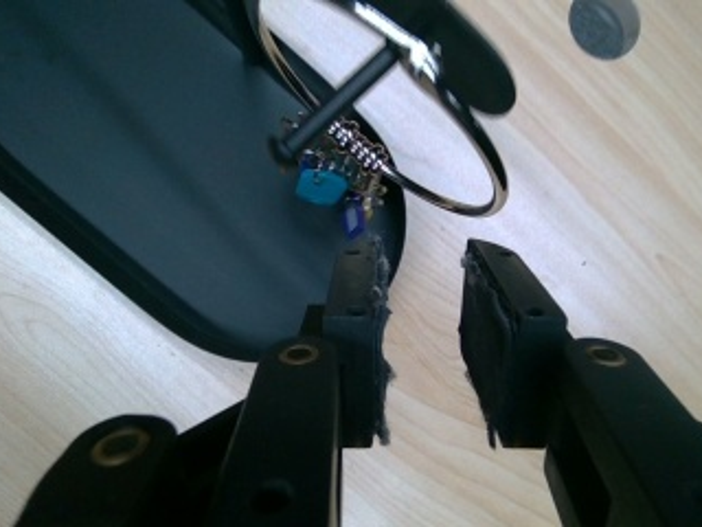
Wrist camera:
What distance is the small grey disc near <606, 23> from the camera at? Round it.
Estimated at 30cm.
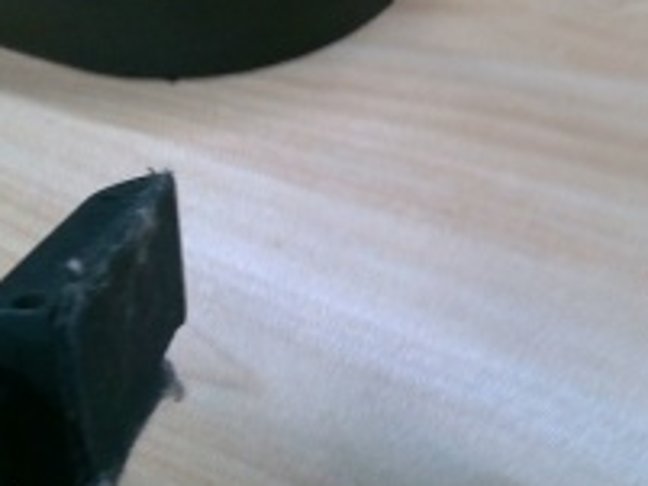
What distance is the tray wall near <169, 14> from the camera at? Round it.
Estimated at 17cm.
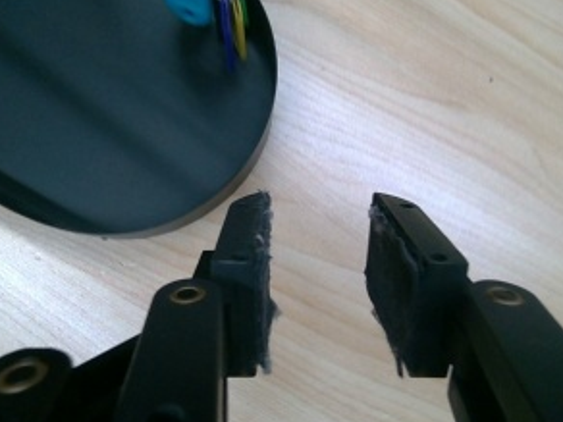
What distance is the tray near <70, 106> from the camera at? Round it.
Estimated at 22cm.
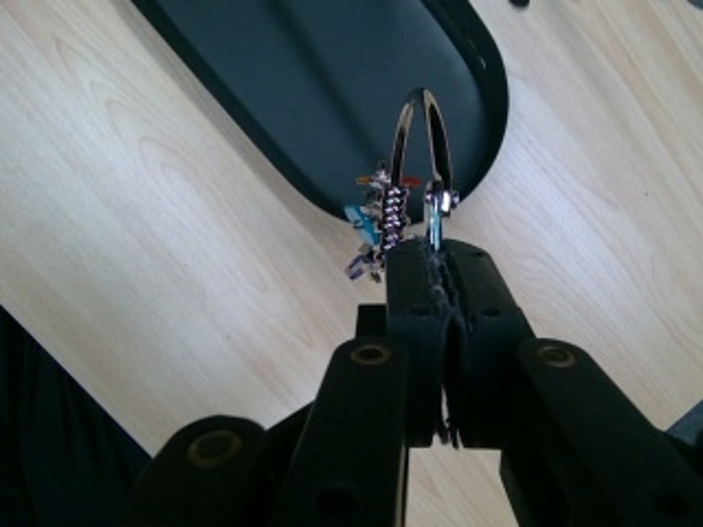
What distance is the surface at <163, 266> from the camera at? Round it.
Estimated at 33cm.
